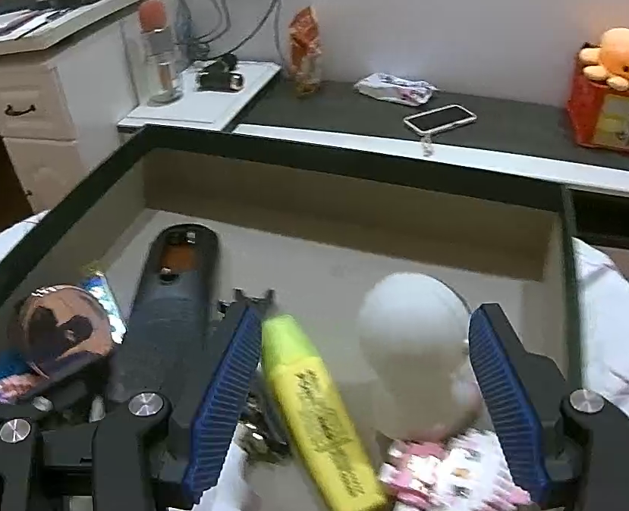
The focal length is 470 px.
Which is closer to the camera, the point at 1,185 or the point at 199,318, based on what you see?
the point at 199,318

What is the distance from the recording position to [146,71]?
1.07 m

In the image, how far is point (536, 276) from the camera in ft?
0.81

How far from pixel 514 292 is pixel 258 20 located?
1.16 m

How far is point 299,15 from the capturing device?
1.04 metres

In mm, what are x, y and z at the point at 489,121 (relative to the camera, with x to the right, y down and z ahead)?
(411, -310, 1015)

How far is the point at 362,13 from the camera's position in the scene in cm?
107.3

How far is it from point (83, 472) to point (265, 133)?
100.6 cm

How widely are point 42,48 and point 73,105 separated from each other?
0.514ft

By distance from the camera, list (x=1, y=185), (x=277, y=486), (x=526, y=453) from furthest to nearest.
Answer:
(x=1, y=185)
(x=277, y=486)
(x=526, y=453)

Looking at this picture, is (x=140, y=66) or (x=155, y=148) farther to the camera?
(x=140, y=66)

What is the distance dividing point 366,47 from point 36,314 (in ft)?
3.73

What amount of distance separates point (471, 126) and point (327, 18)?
0.48 m

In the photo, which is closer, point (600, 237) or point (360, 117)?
point (600, 237)

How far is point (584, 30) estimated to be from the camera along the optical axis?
0.92 metres

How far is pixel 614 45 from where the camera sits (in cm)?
77.4

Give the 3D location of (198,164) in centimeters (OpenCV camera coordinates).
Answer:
(-7.8, -5.9, 30.3)

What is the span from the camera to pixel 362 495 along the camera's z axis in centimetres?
16.7

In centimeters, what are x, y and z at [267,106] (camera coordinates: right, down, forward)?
(-12.1, -36.5, 111.8)

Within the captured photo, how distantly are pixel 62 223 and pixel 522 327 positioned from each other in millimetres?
266

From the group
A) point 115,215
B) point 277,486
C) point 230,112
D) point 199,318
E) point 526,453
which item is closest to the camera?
point 526,453

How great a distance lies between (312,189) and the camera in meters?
0.28

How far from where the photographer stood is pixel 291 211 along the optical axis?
29.4 cm
